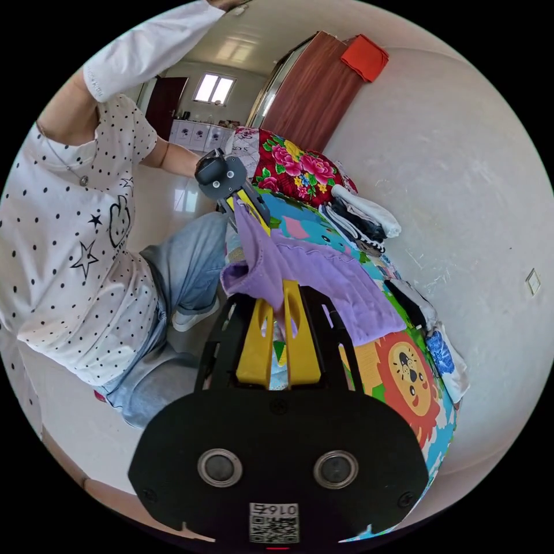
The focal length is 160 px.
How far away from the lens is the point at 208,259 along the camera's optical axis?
0.55 metres

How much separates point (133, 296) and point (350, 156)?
1.68m

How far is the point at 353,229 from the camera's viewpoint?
29.29 inches

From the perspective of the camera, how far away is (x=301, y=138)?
1.17 m

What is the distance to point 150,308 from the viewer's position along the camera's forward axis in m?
0.30

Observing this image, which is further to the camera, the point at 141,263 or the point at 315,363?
the point at 141,263

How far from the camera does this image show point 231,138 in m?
0.76

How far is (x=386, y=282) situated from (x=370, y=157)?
41.50 inches

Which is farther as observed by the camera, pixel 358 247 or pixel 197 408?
pixel 358 247

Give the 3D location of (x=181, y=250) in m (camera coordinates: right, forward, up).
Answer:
(-0.316, 0.466, 0.100)

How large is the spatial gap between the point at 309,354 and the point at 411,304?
0.75 meters

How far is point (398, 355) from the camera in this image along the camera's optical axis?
36.6cm

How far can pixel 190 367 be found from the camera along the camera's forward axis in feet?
1.12

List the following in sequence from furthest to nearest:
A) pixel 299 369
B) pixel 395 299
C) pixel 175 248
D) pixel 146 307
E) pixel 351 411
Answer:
pixel 395 299
pixel 175 248
pixel 146 307
pixel 299 369
pixel 351 411

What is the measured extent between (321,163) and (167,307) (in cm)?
123.3

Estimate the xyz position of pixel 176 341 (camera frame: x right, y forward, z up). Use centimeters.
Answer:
(-50.0, 66.5, -29.1)

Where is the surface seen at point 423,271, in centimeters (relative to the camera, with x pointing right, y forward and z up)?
(86.0, 73.9, 5.7)

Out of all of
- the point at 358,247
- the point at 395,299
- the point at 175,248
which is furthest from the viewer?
the point at 358,247

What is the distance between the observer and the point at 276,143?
807 millimetres

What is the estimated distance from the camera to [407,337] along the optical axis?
45.1 cm

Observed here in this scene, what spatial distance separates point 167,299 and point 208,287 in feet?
0.84

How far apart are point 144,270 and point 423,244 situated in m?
1.28
